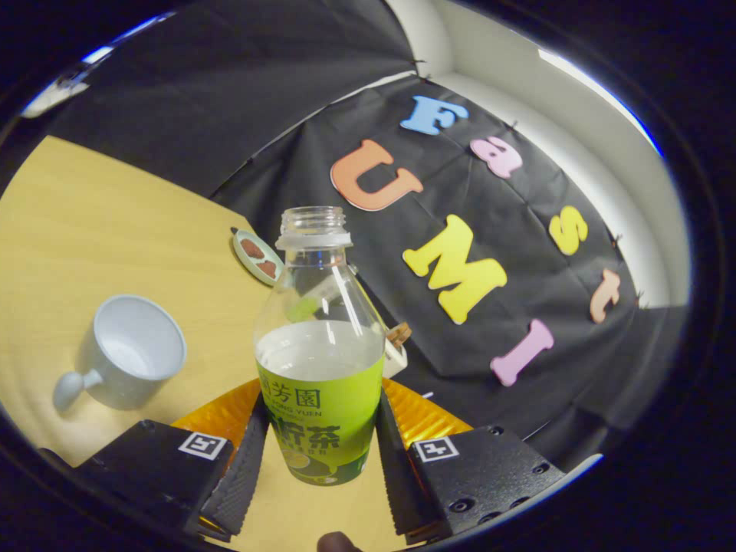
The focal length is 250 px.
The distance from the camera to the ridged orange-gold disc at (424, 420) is 9.1 centimeters.
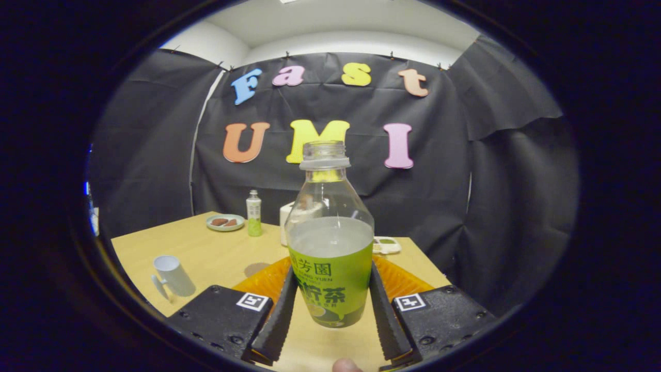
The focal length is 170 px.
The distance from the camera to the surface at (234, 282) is 27.3 centimeters.
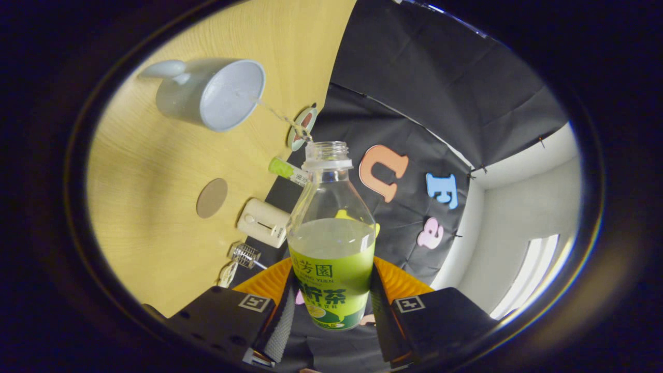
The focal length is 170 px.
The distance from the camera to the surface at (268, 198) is 72.6 centimeters.
